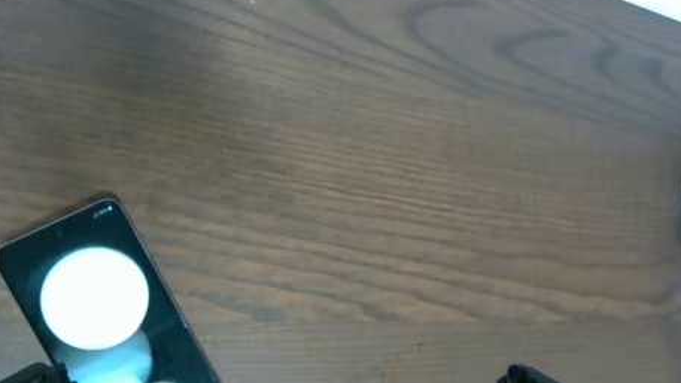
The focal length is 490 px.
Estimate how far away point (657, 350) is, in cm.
44.9
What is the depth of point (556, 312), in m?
0.407
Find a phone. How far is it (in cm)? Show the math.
Position in the image: (76, 267)
Opposite edges: (72, 379), (182, 317)
Span in pixels = √((182 − 72)² + (379 − 317)²) = 126 px
Real span ≈ 6.5 cm
Depth = focal length × real span / span in pixels = 490 × 6.5 / 126 = 25.3 cm
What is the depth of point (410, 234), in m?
0.364
